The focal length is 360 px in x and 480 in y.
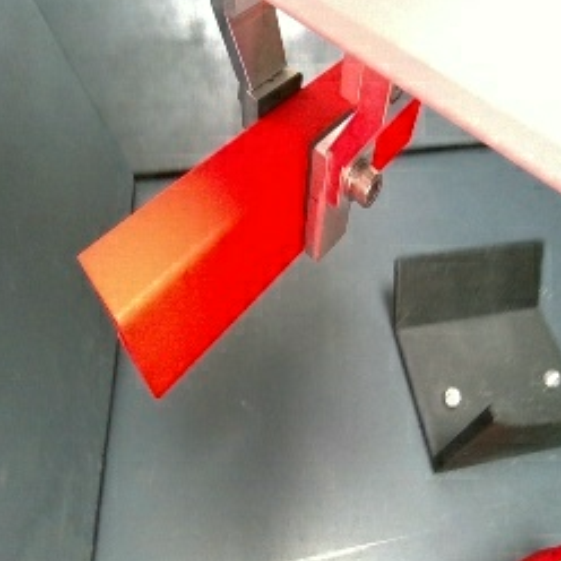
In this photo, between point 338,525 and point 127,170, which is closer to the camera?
point 338,525

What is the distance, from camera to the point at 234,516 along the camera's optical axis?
0.210m

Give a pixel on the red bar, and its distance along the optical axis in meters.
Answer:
[206, 252], 0.115 meters

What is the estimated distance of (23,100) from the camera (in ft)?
0.823

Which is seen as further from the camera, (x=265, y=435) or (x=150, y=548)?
(x=265, y=435)

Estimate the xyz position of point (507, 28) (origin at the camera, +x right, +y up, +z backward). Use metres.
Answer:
(0.036, 0.030, -0.057)

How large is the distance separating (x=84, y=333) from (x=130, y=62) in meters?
0.189

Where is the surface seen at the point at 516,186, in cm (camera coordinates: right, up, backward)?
(23.3, 7.0, -35.1)

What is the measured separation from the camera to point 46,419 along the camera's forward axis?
195 mm

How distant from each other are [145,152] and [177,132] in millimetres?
32

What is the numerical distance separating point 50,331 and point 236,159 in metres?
0.159

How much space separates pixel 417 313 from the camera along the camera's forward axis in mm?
265

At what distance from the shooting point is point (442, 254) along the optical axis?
261mm

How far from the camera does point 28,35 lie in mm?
275

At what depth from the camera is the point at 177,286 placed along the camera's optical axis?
110 millimetres

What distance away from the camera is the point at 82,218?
26.0cm

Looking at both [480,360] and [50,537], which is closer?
[50,537]

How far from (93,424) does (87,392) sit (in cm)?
1.6
